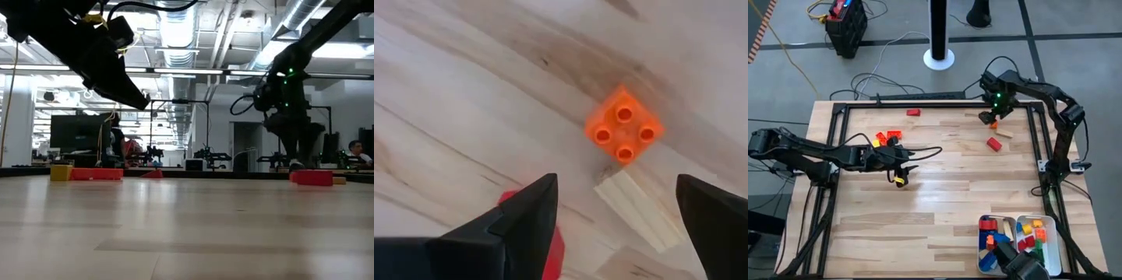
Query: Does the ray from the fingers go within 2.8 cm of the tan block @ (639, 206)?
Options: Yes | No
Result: No
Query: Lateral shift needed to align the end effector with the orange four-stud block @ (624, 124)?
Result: right by 0.4 cm
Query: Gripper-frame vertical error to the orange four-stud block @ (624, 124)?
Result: up by 1.7 cm
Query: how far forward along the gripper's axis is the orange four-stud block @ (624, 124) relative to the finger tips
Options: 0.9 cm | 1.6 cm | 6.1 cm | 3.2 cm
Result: 3.2 cm
